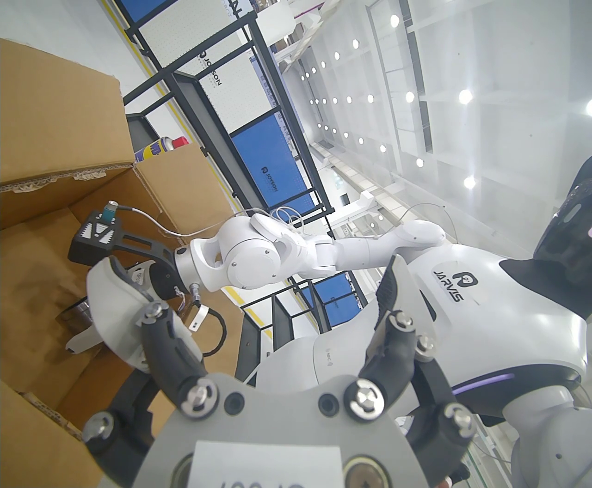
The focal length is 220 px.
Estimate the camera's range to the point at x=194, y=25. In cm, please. Its depth is about 210.4 centimeters.
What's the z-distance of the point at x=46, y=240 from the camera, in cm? It's about 30.6 centimeters away.
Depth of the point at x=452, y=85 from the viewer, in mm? Estimated at 4042 millimeters.
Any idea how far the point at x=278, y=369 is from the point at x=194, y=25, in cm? 314.2 centimeters
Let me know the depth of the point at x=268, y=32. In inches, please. 169.4 inches from the camera.
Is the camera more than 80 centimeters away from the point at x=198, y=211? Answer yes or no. no
